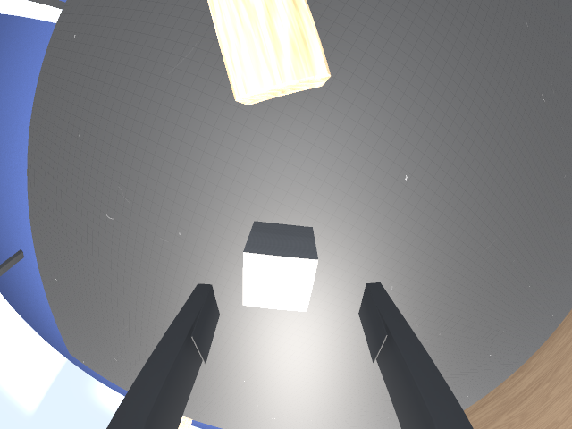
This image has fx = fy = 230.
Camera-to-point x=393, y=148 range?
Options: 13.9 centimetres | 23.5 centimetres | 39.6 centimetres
13.9 centimetres

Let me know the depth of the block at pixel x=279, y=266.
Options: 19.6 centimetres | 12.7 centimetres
12.7 centimetres

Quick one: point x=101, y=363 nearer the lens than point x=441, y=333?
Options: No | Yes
No

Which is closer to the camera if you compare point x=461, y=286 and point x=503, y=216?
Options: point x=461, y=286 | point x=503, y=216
point x=503, y=216

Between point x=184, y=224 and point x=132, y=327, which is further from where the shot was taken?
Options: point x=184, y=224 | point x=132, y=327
point x=132, y=327

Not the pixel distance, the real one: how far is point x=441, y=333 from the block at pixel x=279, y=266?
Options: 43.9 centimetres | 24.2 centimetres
24.2 centimetres

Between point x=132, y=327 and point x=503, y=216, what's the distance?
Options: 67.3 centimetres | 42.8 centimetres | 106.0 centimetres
42.8 centimetres

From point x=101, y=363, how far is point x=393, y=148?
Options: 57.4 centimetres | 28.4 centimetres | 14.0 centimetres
57.4 centimetres

